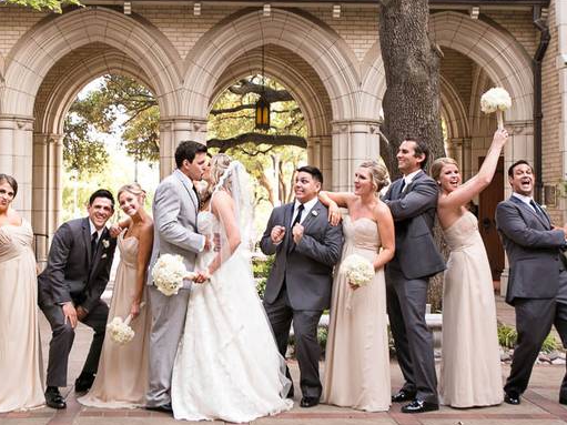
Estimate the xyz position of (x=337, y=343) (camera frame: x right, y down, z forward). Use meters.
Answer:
(0.39, 0.96, 6.30)

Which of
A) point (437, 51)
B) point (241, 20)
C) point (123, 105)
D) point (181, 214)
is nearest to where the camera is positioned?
point (181, 214)

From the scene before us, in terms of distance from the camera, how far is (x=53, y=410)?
5976mm

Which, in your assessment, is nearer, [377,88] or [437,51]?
[437,51]

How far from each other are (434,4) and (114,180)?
42102mm

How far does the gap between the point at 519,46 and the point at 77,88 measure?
30.0ft

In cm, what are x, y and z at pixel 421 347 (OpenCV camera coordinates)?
(97, 95, 615)

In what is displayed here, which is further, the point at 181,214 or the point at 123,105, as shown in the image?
the point at 123,105

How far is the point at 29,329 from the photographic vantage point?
19.5 feet

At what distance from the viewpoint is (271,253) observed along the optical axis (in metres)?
6.30

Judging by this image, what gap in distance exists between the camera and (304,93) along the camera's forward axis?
704 inches

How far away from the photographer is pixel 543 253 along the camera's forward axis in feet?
21.0

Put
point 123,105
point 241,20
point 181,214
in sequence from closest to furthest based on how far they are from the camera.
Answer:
point 181,214 → point 241,20 → point 123,105

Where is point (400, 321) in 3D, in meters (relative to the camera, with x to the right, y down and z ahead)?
(0.87, 0.81, 6.49)

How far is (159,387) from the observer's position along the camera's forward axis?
6.00m

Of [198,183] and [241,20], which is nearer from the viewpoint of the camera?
[198,183]

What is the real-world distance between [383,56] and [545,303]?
3234mm

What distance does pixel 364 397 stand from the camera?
6.16 m

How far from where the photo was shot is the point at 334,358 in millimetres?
6305

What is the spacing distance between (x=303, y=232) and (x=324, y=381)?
44.0 inches

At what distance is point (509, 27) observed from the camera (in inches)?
551

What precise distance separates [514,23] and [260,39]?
163 inches

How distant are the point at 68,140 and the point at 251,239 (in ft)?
58.4
